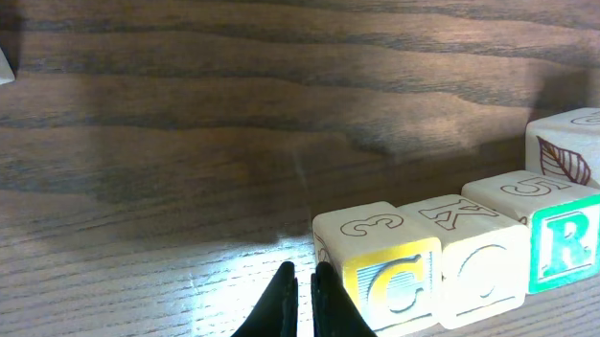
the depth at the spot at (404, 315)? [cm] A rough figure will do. 9 cm
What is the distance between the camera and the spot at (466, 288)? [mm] 91 mm
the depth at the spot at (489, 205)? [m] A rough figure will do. 0.11 m
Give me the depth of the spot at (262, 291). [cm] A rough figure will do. 11 cm
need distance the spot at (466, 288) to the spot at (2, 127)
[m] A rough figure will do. 0.14 m
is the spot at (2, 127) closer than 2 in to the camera no
